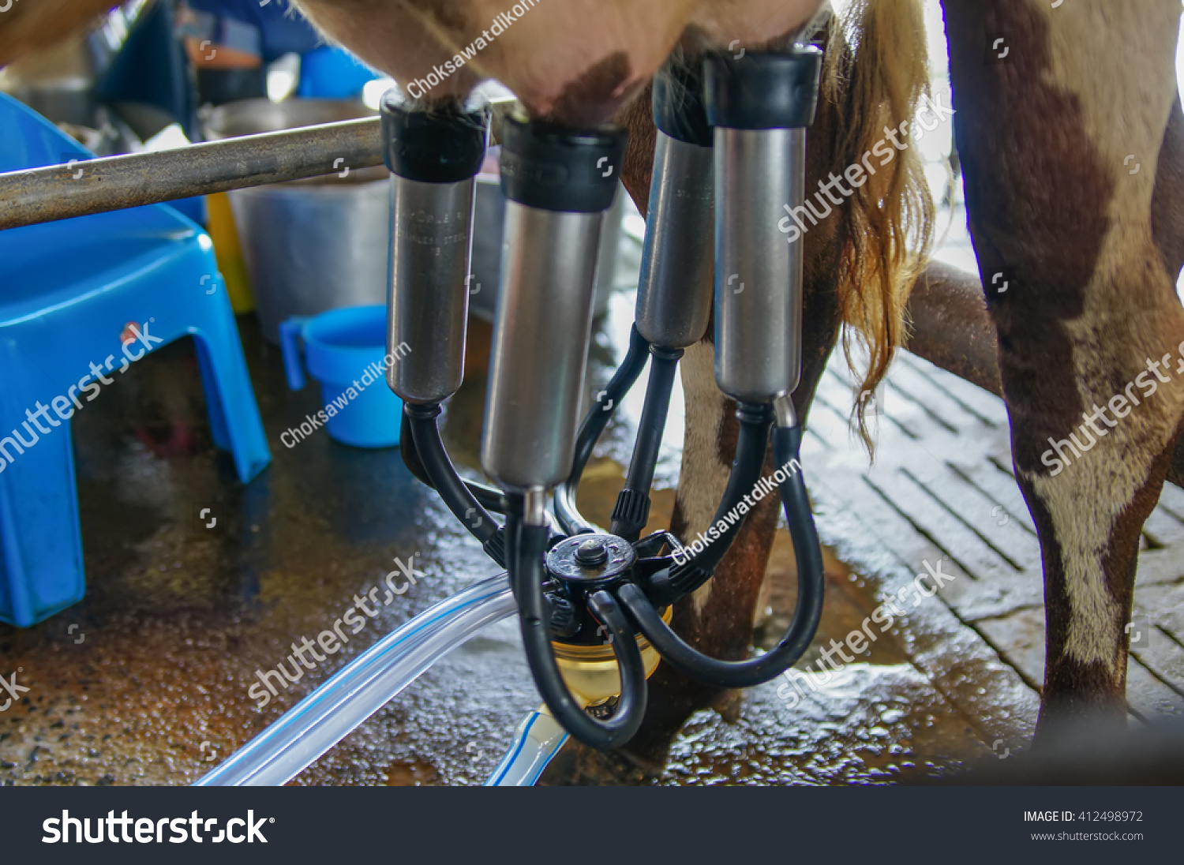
depth diff the blue plastic bucket seen at [346, 372] - pixel [1116, 99]: 57.2 centimetres
the black rubber hose seen at [802, 608] camera range: 71.8 centimetres
pixel [760, 316] z-depth: 70.1 centimetres
estimated 3D distance, pixel [152, 295] to the blue plastic bucket seen at [346, 372]: 19.4 centimetres
lens-to-pixel [152, 295] distance: 123.5 centimetres
depth at pixel [105, 108]: 195.7 centimetres
measured distance pixel [760, 316] to pixel [1116, 99]: 24.5 centimetres
